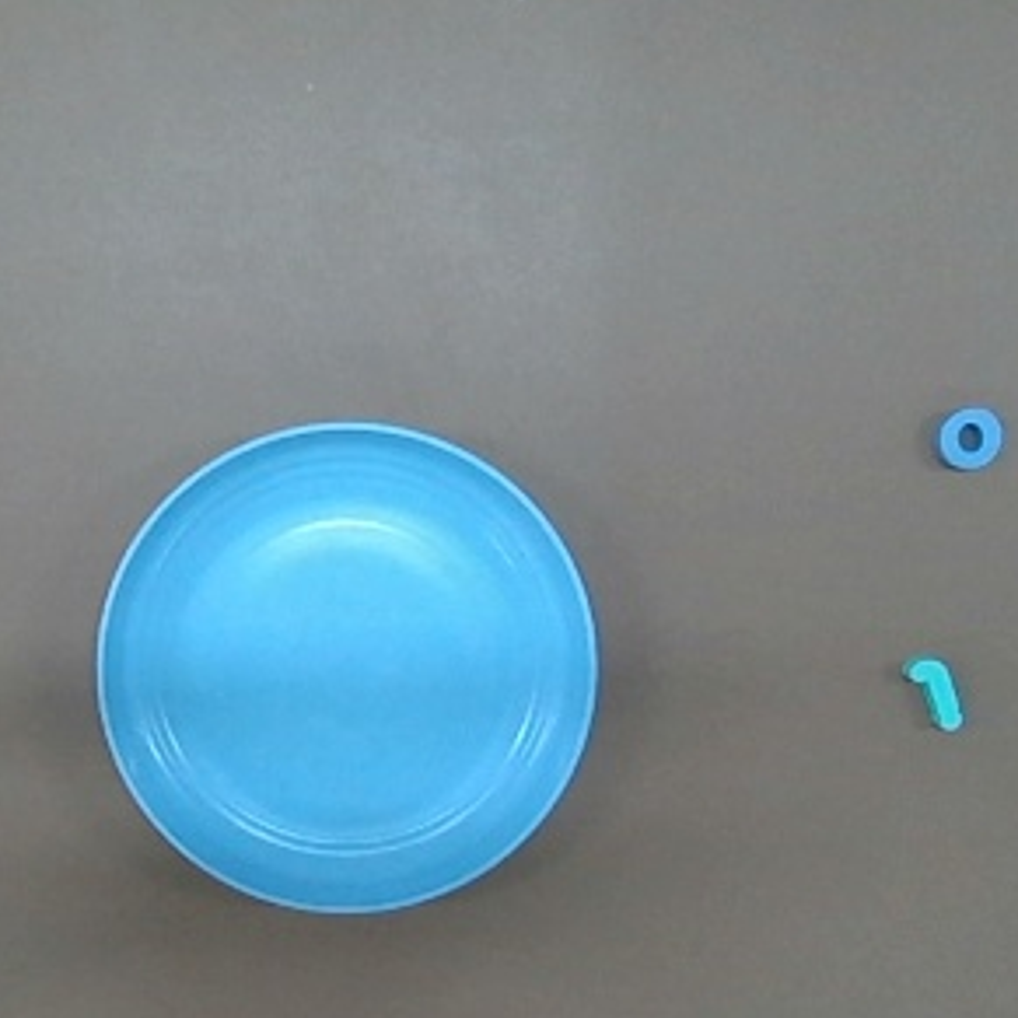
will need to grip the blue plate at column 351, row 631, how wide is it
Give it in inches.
about 7.7 in
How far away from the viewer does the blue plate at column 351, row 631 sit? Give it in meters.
about 0.553 m
